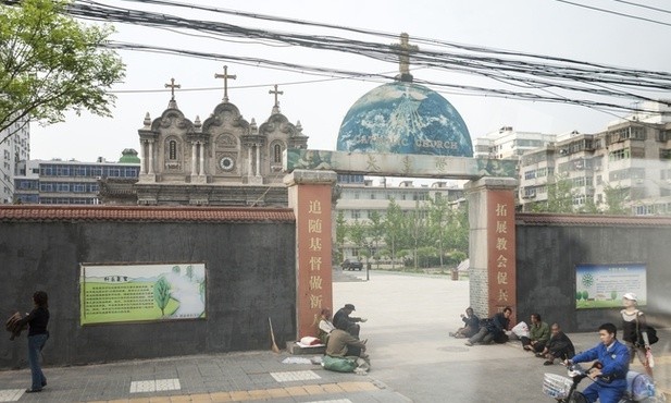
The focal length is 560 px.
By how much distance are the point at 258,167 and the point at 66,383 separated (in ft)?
117

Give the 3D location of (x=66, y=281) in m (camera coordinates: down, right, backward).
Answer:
(1.75, -5.87, -12.33)

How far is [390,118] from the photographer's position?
14.9 metres

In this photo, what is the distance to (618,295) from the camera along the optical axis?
16438mm

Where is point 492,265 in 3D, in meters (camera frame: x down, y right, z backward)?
(1.72, 4.25, -15.28)

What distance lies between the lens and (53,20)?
12.5 m

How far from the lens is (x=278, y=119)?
4775cm

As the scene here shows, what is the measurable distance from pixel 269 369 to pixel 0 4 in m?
10.1

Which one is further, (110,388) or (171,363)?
(171,363)

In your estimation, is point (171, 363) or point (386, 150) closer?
point (171, 363)

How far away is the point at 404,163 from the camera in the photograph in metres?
14.8

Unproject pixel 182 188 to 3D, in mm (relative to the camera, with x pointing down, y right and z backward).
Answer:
(-977, -11978, -44031)

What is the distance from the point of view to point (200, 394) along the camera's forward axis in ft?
32.0

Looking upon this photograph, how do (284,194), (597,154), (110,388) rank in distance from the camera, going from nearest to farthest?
(110,388) → (284,194) → (597,154)

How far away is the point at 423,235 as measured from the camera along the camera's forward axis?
66.8 m

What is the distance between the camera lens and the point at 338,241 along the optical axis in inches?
2726

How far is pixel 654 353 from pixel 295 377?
856 cm

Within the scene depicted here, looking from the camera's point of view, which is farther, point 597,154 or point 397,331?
point 597,154

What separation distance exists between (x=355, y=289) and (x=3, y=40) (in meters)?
25.5

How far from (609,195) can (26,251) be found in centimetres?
3927

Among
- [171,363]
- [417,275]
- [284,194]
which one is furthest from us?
[417,275]

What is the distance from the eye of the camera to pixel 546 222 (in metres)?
16.0

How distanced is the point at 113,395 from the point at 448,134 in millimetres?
10365
